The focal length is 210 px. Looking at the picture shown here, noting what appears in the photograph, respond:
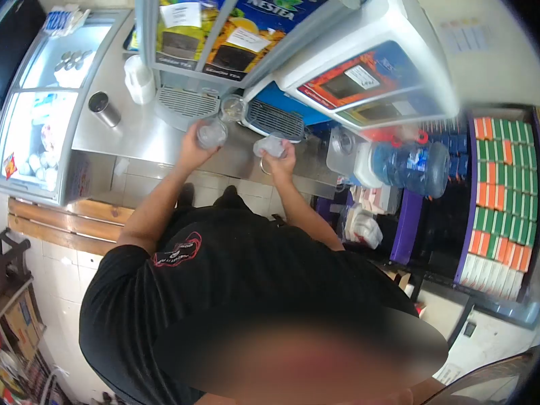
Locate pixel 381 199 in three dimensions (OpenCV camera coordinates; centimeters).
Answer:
(73.6, -2.3, 122.7)

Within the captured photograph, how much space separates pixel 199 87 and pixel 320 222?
583 mm

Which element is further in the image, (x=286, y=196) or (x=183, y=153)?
(x=286, y=196)

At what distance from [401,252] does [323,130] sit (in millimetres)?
859

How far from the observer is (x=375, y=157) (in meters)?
0.923

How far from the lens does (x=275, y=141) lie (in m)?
0.668

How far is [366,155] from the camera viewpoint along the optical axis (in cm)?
95.3

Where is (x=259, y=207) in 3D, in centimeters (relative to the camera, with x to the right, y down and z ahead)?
(-8.4, 4.4, 172.4)

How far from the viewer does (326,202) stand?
1612 mm

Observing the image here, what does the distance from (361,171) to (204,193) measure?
110.9 centimetres

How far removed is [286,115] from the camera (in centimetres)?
76.2

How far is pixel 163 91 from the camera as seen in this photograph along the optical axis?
572mm

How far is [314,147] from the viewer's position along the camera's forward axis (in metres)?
0.937

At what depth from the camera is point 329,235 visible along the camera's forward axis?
1.742 ft

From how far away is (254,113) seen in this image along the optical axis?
70.1 cm

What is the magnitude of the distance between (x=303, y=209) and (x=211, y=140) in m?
0.327

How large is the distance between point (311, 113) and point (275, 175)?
33.3 cm

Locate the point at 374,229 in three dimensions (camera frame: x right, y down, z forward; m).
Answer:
(0.728, 0.185, 1.313)

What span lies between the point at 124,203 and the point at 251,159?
1052 millimetres
